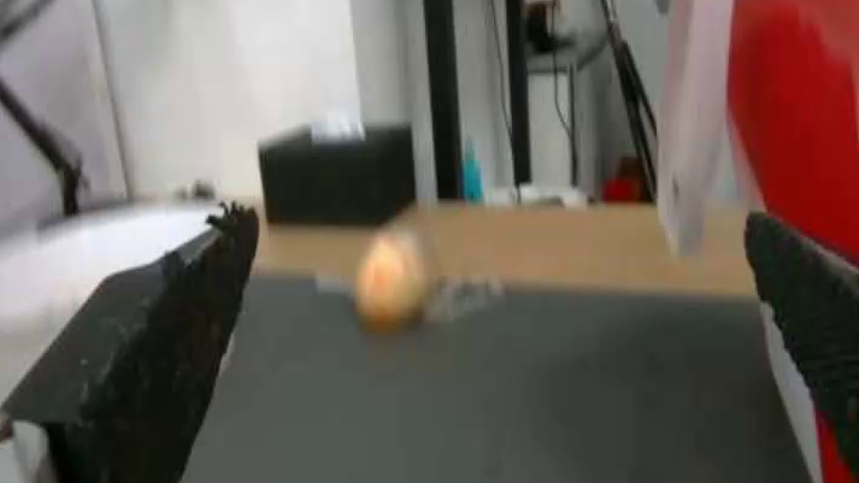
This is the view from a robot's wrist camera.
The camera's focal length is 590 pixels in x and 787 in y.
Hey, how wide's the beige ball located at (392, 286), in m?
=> 0.073 metres
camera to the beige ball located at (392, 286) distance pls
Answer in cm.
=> 55.8 centimetres
